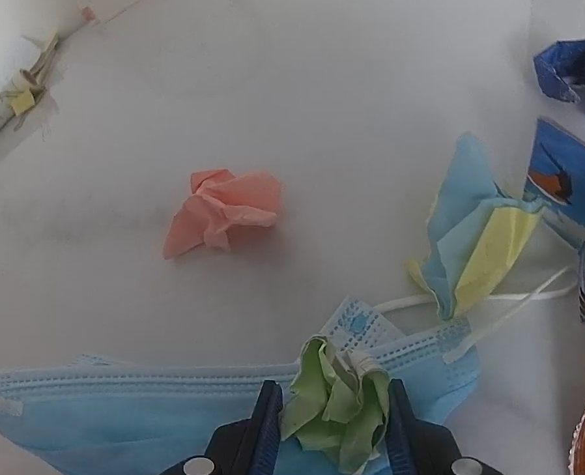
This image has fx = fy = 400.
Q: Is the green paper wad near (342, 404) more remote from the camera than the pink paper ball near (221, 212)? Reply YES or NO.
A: NO
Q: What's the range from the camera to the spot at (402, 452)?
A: 7.8cm
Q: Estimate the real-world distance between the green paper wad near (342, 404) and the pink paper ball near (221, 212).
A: 9.7cm
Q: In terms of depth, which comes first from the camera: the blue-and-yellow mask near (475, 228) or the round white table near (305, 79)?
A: the blue-and-yellow mask
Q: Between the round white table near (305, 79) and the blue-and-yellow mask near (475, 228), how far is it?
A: 15.2cm
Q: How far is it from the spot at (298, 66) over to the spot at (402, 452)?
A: 22.8cm
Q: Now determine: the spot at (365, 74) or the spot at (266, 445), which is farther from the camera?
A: the spot at (365, 74)
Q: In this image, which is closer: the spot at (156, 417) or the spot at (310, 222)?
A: the spot at (156, 417)
